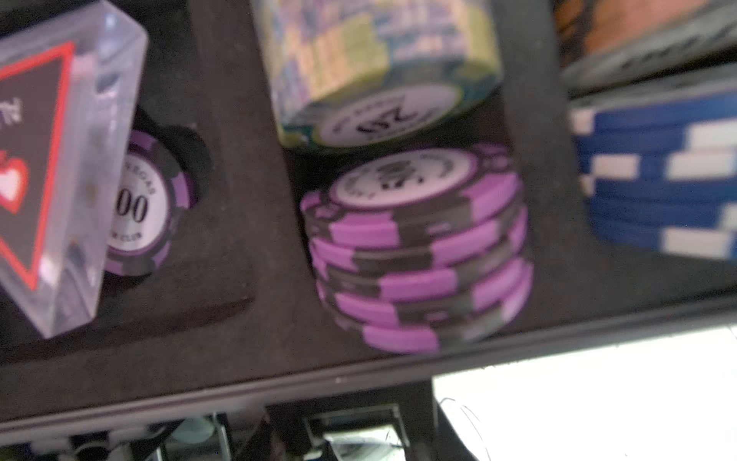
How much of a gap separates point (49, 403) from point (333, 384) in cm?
6.6

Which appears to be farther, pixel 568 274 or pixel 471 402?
pixel 471 402

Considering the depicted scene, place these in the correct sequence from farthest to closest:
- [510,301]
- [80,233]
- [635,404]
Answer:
1. [635,404]
2. [80,233]
3. [510,301]

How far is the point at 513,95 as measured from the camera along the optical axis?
0.047 meters

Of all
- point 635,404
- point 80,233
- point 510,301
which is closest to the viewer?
point 510,301

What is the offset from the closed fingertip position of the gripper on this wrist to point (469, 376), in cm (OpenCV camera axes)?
(4.4, 0.5, 0.5)

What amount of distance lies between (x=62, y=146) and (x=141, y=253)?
2.9 centimetres

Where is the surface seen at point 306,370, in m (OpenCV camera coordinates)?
(-0.010, 0.027, 0.052)

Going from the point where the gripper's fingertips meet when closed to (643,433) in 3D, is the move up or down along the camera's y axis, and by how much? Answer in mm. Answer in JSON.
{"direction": "down", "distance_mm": 21}

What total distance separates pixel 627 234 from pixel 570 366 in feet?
0.264

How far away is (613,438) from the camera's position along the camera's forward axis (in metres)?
0.097

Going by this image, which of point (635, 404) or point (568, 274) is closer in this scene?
point (568, 274)

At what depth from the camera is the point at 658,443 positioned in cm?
9.5

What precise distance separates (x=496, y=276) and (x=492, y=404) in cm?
9.2

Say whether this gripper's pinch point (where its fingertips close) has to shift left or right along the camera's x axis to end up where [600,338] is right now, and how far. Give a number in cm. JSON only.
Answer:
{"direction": "right", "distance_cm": 4.5}

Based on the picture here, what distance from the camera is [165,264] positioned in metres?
0.070

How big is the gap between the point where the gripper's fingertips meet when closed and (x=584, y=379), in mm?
85

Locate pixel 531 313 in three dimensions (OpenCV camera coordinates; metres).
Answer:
(0.033, 0.016, 0.049)

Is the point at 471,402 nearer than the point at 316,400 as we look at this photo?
No

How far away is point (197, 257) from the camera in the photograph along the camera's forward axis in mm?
69

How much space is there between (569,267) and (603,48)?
34mm

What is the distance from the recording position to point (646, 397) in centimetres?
9.5

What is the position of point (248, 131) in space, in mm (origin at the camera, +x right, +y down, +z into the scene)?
(-21, -17, 51)

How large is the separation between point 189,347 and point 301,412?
0.031m

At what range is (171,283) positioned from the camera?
70 millimetres

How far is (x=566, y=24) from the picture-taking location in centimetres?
4.4

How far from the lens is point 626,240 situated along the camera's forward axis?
0.141ft
